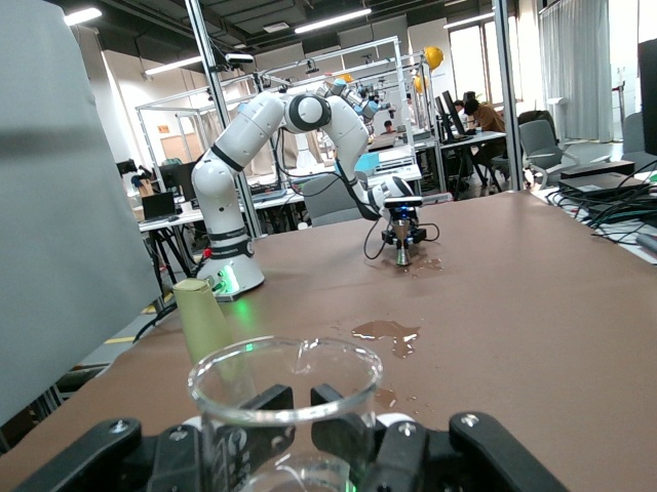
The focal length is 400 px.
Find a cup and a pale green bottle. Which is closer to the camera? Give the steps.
Cup: at (279, 435), depth ≈ 10.3 cm
Pale green bottle: at (206, 328), depth ≈ 58.6 cm
Comparison: 10.3 < 58.6
Closer to the camera: cup
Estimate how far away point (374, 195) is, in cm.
127.9
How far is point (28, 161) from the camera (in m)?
1.424
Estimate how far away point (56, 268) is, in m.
1.483
